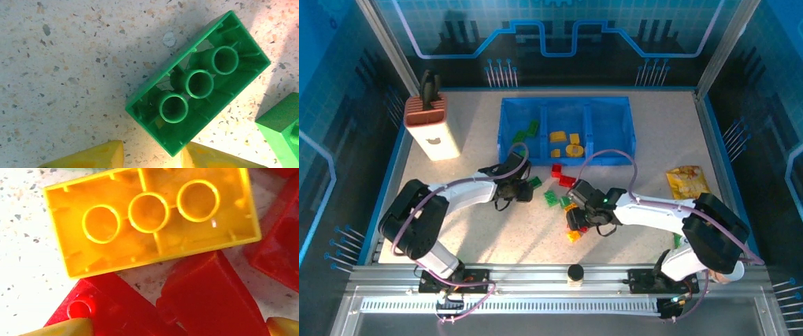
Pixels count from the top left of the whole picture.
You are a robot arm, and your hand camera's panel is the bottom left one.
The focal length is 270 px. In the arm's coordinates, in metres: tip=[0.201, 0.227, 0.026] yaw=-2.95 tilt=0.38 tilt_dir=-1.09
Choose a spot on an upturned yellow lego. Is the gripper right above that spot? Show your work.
Upturned yellow lego: pixel (152, 216)
Where the gripper would land: (177, 332)
Error right in the picture ≈ -0.007 m
Error up in the picture ≈ 0.040 m
Picture right, in the arm's axes = (cos(yaw), sin(yaw)) = (cos(-2.95), sin(-2.95)) = (-0.982, -0.190)
Picture up, in the arm's axes = (-sin(yaw), cos(yaw)) = (0.190, -0.982)
Move = error right × picture right + error up × picture up = -0.007 × (-0.982, -0.190) + 0.040 × (0.190, -0.982) = (0.014, -0.038) m
Goal = tip + move = (0.201, 0.227) + (0.014, -0.038) = (0.215, 0.189) m
Distance to move = √(0.014² + (-0.038)²) = 0.040 m
Lined up (within 0.02 m)? 0.040 ≥ 0.02, so no
